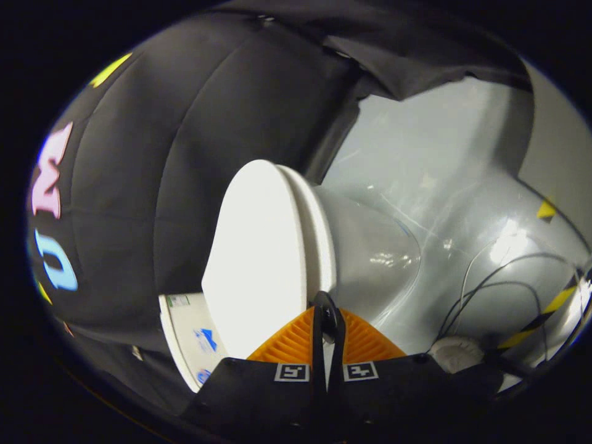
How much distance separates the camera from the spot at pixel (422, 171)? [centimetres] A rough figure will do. 34 centimetres
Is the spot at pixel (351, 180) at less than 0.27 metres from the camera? No
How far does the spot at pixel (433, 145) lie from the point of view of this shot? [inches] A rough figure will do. 13 inches
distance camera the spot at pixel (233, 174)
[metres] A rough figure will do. 0.61 metres
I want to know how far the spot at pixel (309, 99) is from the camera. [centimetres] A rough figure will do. 57 centimetres
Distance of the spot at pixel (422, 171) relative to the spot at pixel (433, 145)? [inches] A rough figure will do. 3 inches
